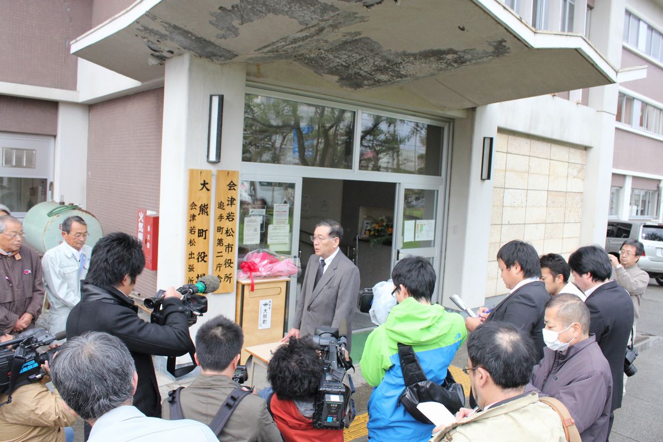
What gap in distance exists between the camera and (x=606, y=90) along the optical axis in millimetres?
10328

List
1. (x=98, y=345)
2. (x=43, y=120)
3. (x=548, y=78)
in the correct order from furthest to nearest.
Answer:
(x=43, y=120)
(x=548, y=78)
(x=98, y=345)

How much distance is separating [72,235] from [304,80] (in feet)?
9.78

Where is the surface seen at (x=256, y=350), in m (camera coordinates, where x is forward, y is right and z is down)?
(3.91, -0.62, 1.07)

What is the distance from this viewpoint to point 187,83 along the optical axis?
4625 millimetres

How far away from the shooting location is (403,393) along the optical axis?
8.32 ft

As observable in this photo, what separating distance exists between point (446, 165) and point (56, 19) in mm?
6787

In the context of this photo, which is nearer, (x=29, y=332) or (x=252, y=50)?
(x=29, y=332)

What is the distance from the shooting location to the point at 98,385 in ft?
4.99

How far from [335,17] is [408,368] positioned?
9.26 ft

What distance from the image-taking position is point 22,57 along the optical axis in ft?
24.6

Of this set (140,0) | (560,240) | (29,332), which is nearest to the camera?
(29,332)

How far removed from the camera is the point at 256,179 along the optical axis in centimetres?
554

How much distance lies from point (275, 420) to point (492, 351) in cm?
126

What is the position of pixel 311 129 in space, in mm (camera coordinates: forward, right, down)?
(6129, -254, -1191)

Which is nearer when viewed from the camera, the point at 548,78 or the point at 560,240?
the point at 548,78

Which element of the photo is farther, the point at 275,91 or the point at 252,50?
the point at 275,91

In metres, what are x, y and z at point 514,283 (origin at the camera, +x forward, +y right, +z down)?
(3.21, 1.24, 0.43)

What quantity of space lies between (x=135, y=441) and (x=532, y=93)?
6.08 meters

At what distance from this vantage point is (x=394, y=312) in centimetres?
258

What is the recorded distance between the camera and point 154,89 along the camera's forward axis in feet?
20.0

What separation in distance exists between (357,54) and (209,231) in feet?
7.76

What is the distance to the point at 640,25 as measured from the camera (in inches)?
551
